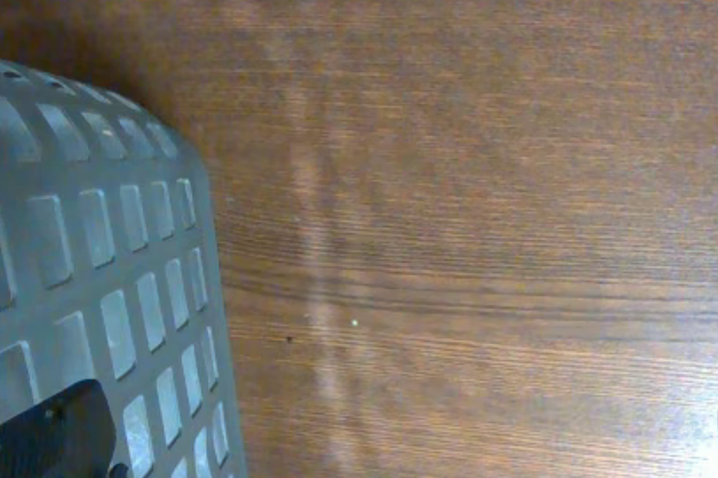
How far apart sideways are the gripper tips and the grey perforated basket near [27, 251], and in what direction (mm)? 99 left
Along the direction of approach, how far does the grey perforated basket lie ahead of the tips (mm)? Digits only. 60
